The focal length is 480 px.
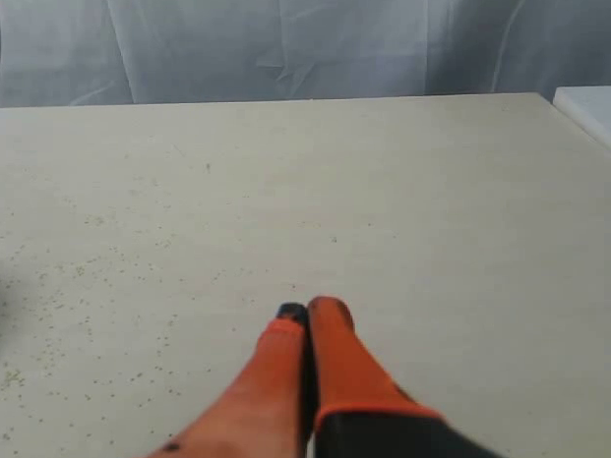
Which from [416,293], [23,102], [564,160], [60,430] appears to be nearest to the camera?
[60,430]

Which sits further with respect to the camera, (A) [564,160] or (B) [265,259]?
(A) [564,160]

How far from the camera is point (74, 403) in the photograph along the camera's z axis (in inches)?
11.83

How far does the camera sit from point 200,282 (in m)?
0.382

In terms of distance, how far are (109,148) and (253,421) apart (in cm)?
54.8

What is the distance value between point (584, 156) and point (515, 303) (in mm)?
266

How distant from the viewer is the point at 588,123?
590mm

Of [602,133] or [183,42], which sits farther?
[183,42]

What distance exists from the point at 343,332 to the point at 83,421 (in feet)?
0.834

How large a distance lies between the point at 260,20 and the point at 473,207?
17.27 inches

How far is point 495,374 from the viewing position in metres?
0.316

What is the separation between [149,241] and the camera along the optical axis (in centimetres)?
42.3

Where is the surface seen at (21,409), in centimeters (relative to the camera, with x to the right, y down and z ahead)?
(-17.1, 10.8, 29.8)

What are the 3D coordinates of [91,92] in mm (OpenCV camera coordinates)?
(-341, -218, 770)

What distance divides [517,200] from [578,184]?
7.6 centimetres

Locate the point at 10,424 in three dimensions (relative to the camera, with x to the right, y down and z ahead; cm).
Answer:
(-17.2, 11.4, 29.0)

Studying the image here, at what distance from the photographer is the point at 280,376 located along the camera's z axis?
8.4 centimetres

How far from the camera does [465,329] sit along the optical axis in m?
0.344

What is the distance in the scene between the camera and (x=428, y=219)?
447 mm

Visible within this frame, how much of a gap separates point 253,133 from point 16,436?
399mm

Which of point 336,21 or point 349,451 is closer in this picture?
point 349,451

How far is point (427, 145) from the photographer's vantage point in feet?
1.842

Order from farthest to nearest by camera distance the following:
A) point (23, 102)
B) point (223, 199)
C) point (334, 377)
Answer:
point (23, 102)
point (223, 199)
point (334, 377)
